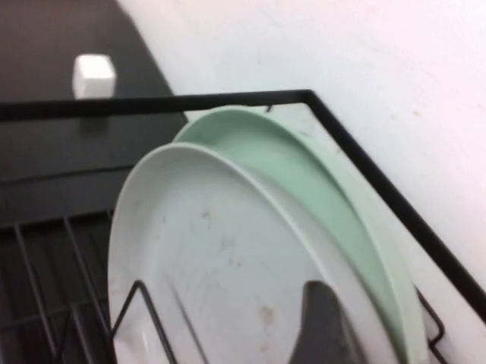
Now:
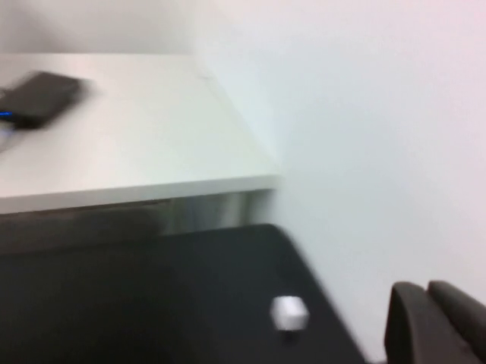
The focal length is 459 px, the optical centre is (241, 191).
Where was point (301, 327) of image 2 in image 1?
[106, 94]
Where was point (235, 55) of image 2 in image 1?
out of view
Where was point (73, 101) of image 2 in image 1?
out of view
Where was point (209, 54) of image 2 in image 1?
out of view
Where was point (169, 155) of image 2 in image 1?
out of view
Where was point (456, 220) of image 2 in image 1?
out of view
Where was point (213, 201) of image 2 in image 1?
out of view
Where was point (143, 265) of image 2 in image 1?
out of view
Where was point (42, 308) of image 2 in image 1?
out of view
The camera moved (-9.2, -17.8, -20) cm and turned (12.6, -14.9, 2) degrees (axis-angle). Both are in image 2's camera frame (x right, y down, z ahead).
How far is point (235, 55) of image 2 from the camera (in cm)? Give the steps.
Match in image 1: out of view, so can't triangulate
Depth ≈ 100.4 cm
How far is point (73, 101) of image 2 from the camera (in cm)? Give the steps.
Match in image 1: out of view, so can't triangulate
Depth ≈ 100.6 cm
